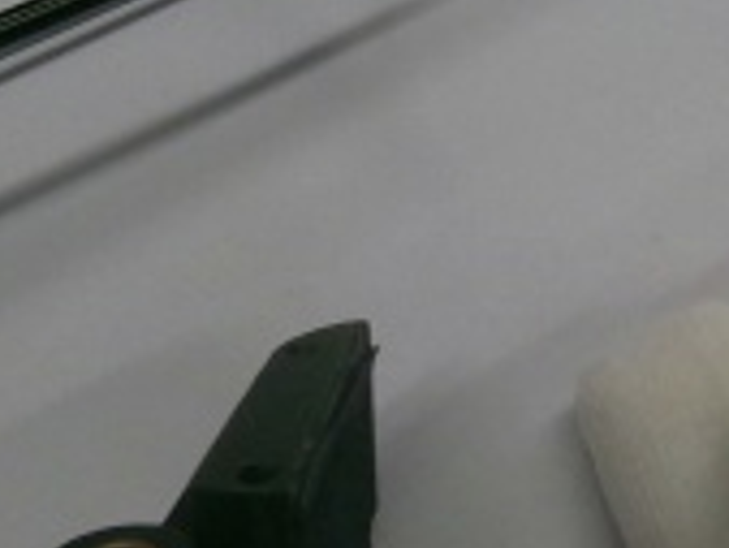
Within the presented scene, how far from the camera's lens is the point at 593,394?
114 mm

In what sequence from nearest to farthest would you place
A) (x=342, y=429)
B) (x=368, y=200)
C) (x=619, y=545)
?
(x=342, y=429)
(x=619, y=545)
(x=368, y=200)

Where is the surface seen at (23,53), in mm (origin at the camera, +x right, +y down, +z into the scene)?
(-49, -32, 148)

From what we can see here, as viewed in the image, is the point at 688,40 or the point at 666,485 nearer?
the point at 666,485

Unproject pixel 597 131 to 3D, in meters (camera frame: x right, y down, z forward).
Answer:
(0.037, -0.023, 0.148)

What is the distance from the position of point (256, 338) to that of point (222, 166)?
2.8 cm

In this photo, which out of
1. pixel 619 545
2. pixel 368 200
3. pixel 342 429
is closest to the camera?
pixel 342 429

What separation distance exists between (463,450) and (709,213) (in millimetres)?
56

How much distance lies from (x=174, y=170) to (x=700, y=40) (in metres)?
0.090

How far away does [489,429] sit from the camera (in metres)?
0.122

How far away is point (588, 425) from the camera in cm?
11.4

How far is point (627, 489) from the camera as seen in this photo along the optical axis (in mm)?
108

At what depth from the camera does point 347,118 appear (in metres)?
0.145

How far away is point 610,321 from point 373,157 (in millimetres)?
43

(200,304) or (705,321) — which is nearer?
(705,321)

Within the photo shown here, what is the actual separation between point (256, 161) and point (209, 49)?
0.022 m

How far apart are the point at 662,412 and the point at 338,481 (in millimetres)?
41

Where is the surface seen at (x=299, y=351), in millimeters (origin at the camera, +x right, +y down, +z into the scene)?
(-6, 8, 96)

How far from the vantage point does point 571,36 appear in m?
0.157

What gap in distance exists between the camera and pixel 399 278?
13.3 centimetres

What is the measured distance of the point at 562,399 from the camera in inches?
4.91

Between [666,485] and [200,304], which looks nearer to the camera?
[666,485]

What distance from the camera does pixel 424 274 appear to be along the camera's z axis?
0.437 ft
